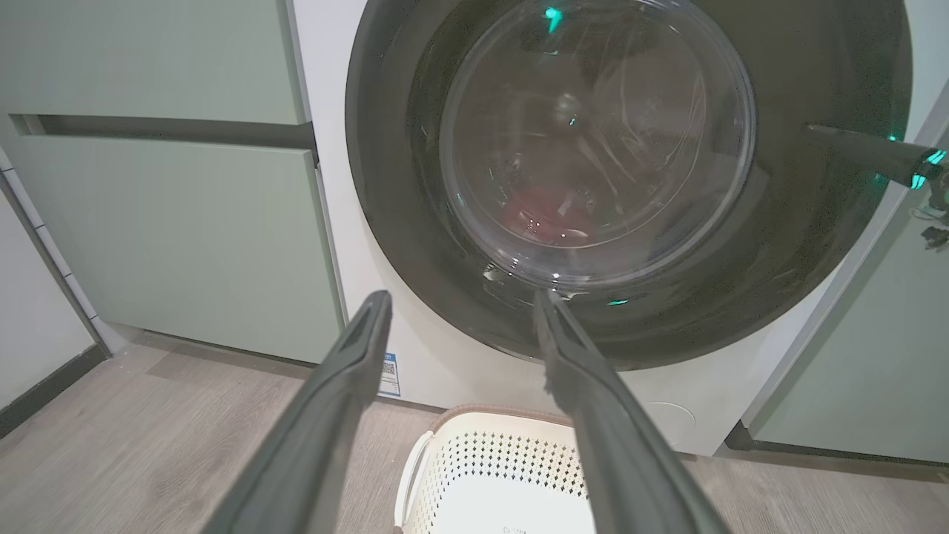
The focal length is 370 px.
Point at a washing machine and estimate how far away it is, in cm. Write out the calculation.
Position in the image: (568, 149)
Edges: (330, 227), (864, 227)
Span in pixels = 864 - 330 = 534 px
Physical span ≈ 56.5 cm
Distance from the camera = focal length * physical span / span in pixels = 370 * 56.5 / 534 = 39.1 cm
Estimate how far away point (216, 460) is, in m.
0.616
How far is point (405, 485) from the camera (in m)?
0.407
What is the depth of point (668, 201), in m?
0.388
